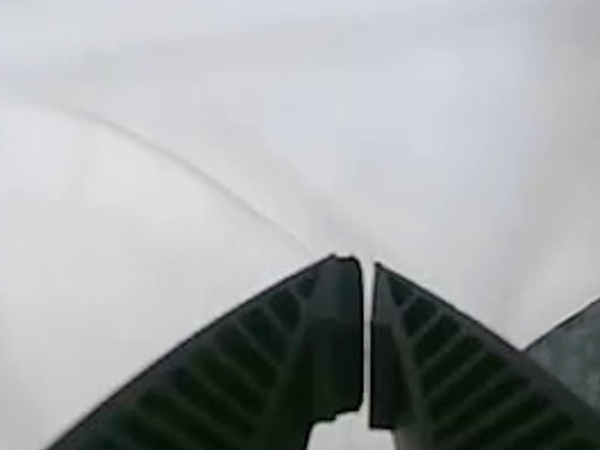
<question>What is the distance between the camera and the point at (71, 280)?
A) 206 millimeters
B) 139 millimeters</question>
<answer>A</answer>
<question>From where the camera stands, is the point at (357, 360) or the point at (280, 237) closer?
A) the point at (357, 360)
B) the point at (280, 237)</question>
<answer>A</answer>
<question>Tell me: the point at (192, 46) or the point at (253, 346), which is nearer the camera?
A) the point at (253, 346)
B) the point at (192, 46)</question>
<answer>A</answer>
